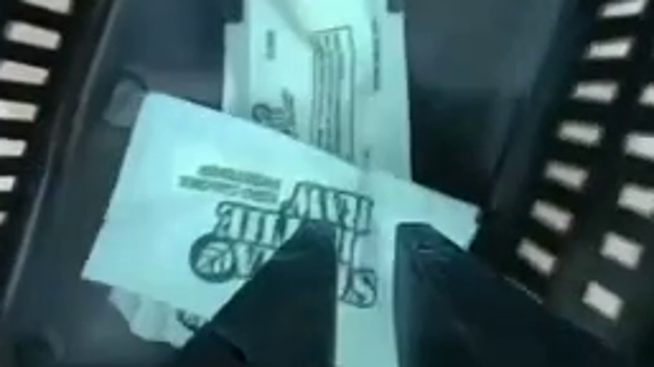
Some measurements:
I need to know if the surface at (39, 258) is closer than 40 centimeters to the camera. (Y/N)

Y

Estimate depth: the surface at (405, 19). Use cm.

15 centimeters or so.

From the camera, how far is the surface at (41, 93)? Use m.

I'd estimate 0.15 meters.

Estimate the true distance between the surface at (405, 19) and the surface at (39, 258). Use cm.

Looks like 8 centimeters.

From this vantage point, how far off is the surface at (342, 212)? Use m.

0.15 meters from the camera.

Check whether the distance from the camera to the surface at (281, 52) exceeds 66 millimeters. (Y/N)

Y

